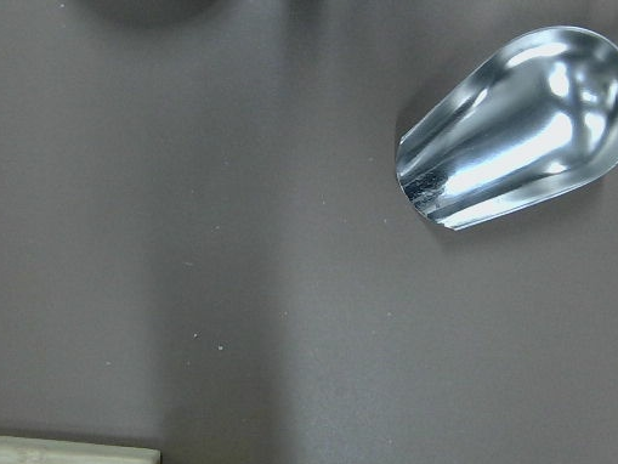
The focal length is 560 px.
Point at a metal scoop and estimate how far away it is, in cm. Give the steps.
Pixel: (545, 117)
Endpoints: (518, 38), (579, 186)
Apparent size = √((579 - 518)² + (186 - 38)²) = 160 px
True size ≈ 9.9 cm
Depth = focal length × true size / apparent size = 560 × 9.9 / 160 = 34.6 cm
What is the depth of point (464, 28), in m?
0.380
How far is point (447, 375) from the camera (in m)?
0.383
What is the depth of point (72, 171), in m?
0.395
